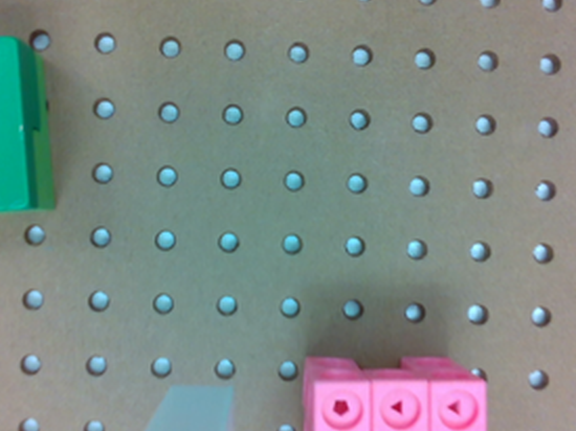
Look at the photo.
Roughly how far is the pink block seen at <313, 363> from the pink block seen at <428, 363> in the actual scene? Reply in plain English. The actual distance between the pink block seen at <313, 363> and the pink block seen at <428, 363> is close to 45 millimetres.
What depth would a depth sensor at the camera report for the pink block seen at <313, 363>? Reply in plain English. From the lens, the pink block seen at <313, 363> is about 248 millimetres away.
